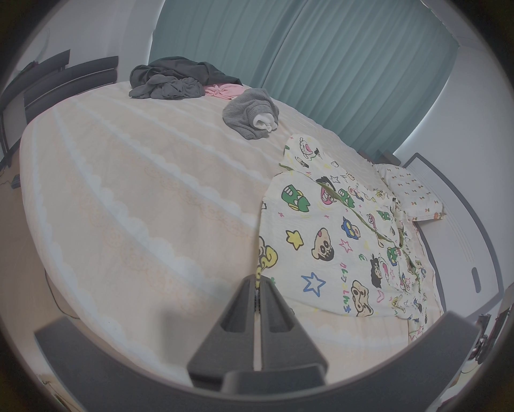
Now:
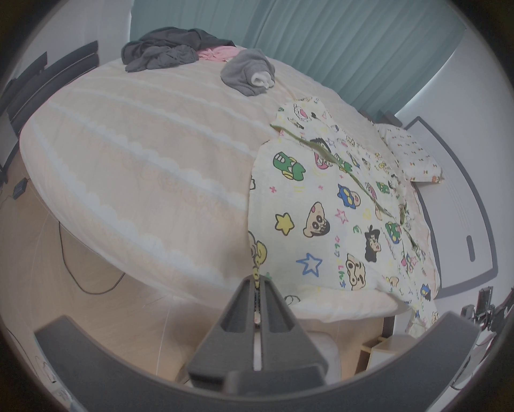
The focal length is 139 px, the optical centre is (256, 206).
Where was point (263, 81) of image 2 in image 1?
[265, 124]
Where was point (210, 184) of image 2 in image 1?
[184, 262]
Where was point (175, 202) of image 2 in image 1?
[139, 283]
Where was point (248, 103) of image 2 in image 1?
[248, 149]
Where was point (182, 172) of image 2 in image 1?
[152, 241]
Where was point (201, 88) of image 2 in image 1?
[198, 127]
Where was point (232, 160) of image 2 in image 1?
[217, 228]
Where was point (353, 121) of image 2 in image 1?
[354, 164]
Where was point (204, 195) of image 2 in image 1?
[174, 279]
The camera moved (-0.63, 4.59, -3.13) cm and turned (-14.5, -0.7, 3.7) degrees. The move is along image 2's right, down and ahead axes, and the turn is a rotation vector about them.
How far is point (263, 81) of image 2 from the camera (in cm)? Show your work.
Match in image 1: (265, 124)
Lens distortion: too large to triangulate
Depth ≈ 27.3 cm
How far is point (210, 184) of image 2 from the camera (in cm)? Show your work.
Match in image 1: (184, 262)
Lens distortion: too large to triangulate
Depth ≈ 14.0 cm
